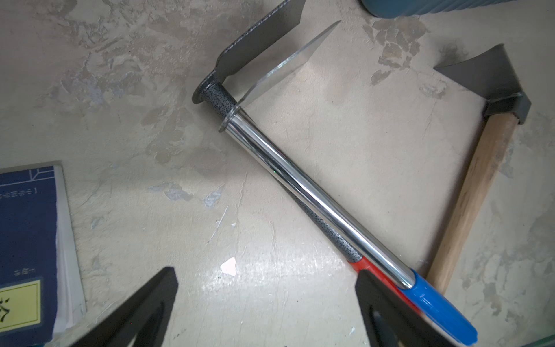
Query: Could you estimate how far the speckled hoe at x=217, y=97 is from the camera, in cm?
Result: 17.4 cm.
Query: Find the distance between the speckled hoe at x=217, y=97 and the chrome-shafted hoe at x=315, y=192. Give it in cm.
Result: 11.7 cm.
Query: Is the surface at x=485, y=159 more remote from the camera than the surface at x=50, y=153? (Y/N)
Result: Y.
